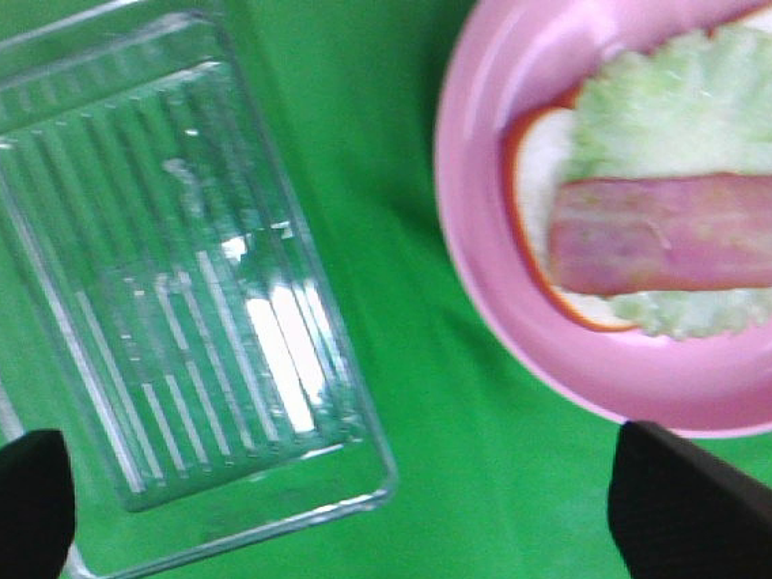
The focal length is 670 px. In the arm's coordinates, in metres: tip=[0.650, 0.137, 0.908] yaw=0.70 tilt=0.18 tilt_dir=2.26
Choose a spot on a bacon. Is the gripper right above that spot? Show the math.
Bacon: at (687, 231)
Where the gripper would land: (332, 295)
Gap right in the picture ≈ 0.133 m
Gap up in the picture ≈ 0.033 m
Picture right, in the arm's axes = (cos(yaw), sin(yaw)) = (cos(0.70), sin(0.70)) = (0.765, 0.644)
Picture up, in the arm's axes = (-sin(yaw), cos(yaw)) = (-0.644, 0.765)
Move = gap right × picture right + gap up × picture up = 0.133 × (0.765, 0.644) + 0.033 × (-0.644, 0.765) = (0.080, 0.111) m
New position = tip + move = (0.650, 0.137) + (0.080, 0.111) = (0.730, 0.248) m
Distance to move = √(0.080² + 0.111²) = 0.137 m
Lined up (within 0.02 m)? 0.137 ≥ 0.02, so no
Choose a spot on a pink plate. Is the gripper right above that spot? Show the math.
Pink plate: at (523, 50)
Where the gripper would land: (332, 295)
Gap right in the picture ≈ 0.074 m
Gap up in the picture ≈ 0.101 m
Picture right, in the arm's axes = (cos(yaw), sin(yaw)) = (cos(0.70), sin(0.70)) = (0.765, 0.644)
Picture up, in the arm's axes = (-sin(yaw), cos(yaw)) = (-0.644, 0.765)
Move = gap right × picture right + gap up × picture up = 0.074 × (0.765, 0.644) + 0.101 × (-0.644, 0.765) = (-0.008, 0.125) m
New position = tip + move = (0.650, 0.137) + (-0.008, 0.125) = (0.642, 0.262) m
Distance to move = √((-0.008)² + 0.125²) = 0.125 m
Lined up (within 0.02 m)? 0.125 ≥ 0.02, so no
